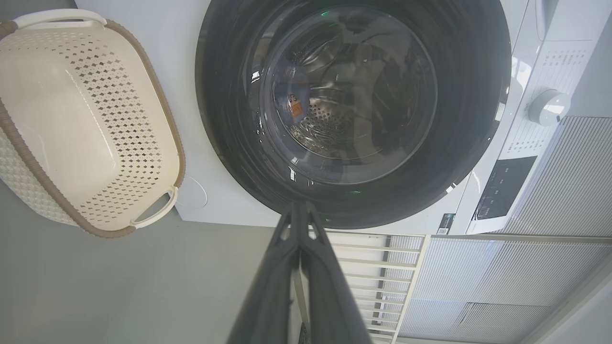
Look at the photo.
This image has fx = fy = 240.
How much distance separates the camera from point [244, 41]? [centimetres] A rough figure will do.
32 centimetres

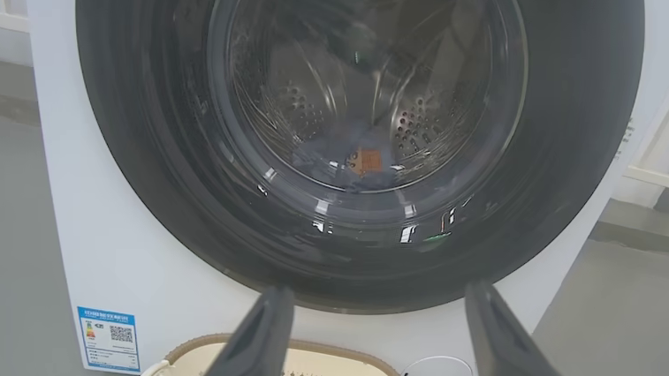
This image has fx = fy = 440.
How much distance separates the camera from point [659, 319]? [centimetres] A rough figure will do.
91 centimetres

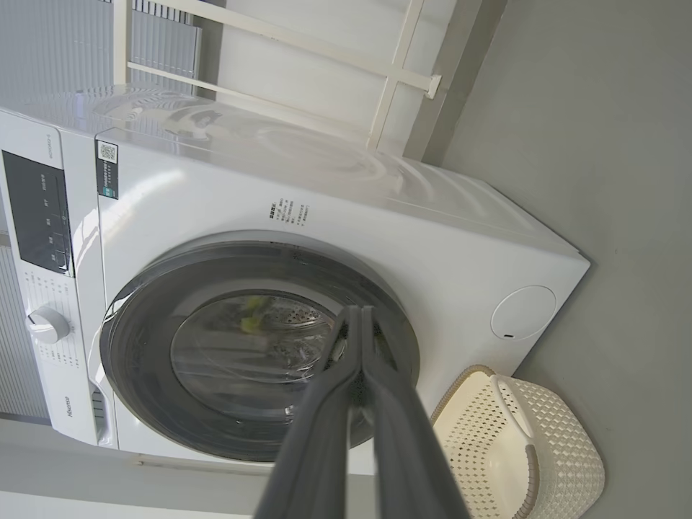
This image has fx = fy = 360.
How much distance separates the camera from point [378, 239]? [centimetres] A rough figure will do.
45 centimetres

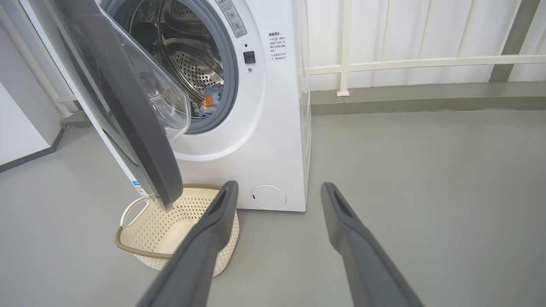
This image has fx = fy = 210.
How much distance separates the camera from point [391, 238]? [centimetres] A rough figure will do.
51 centimetres

